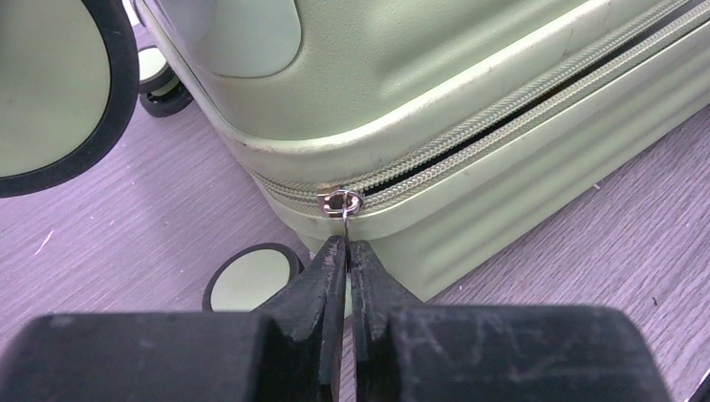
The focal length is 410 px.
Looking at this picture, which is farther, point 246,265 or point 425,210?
point 246,265

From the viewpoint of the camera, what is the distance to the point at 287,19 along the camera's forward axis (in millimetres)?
90

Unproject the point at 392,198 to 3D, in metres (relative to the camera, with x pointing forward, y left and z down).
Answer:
(0.138, -0.012, -0.001)

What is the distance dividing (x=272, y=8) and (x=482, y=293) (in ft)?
0.64

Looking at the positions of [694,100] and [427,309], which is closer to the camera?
[427,309]

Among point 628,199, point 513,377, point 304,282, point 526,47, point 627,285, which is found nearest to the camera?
point 513,377

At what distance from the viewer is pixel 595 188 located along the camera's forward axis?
10.20 inches

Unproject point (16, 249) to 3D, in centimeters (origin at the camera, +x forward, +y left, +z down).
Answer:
(34.4, 28.5, 4.1)

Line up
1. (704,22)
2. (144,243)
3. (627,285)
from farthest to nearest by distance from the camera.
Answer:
(144,243)
(627,285)
(704,22)

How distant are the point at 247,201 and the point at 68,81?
0.25m

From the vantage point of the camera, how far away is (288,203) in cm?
14.1

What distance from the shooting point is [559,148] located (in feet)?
0.58

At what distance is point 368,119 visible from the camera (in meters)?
0.11

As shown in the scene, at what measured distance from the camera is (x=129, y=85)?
79mm

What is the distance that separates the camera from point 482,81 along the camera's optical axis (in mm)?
123

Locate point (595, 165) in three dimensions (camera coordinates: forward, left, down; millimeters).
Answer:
(215, -126, -19)

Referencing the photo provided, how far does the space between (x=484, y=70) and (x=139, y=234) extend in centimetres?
29.7

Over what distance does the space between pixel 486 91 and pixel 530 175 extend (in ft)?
0.23

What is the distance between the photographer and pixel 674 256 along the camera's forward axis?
0.22 metres

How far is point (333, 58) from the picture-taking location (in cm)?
9.9

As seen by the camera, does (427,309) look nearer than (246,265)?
Yes

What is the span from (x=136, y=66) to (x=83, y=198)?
1.152ft

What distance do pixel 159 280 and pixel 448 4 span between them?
10.59 inches
